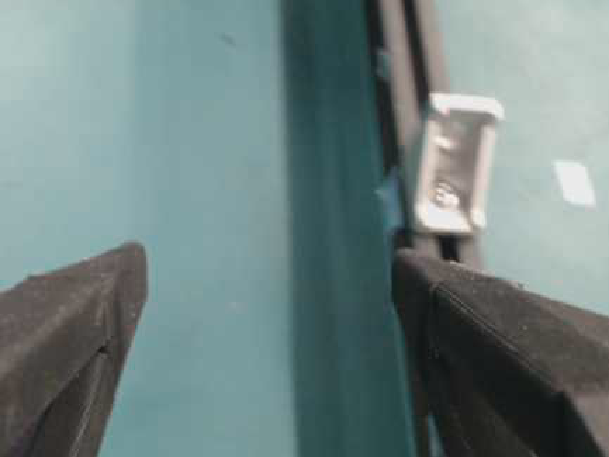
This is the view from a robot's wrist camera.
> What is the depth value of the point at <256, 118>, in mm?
The camera is 309 millimeters from the point at <256, 118>.
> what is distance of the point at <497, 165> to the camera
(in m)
Estimated at 0.321 meters.
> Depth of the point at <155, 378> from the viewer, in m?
About 0.246 meters.
